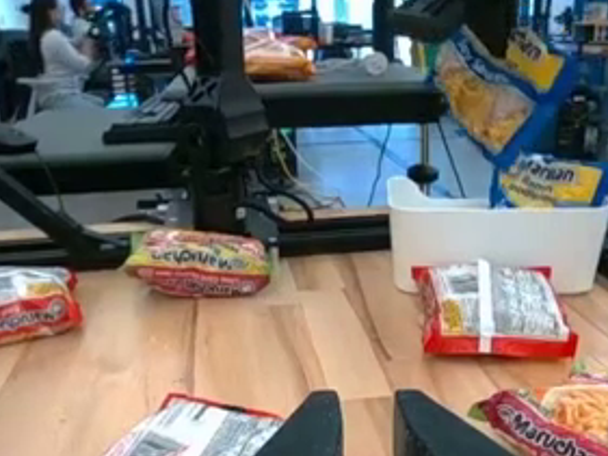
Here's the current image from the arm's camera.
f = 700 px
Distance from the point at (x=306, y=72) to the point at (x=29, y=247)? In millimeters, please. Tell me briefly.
Roughly 600 millimeters.

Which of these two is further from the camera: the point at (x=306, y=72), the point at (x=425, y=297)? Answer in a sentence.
The point at (x=306, y=72) sits farther back.

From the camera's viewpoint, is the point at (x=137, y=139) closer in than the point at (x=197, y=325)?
nope

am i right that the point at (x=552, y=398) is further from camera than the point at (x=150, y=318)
nope

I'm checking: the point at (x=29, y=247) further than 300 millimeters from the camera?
yep

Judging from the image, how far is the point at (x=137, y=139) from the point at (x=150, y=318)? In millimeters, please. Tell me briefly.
Roughly 493 millimeters in a straight line.

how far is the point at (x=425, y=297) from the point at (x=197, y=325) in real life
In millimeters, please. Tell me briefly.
Around 192 millimeters, point to point.

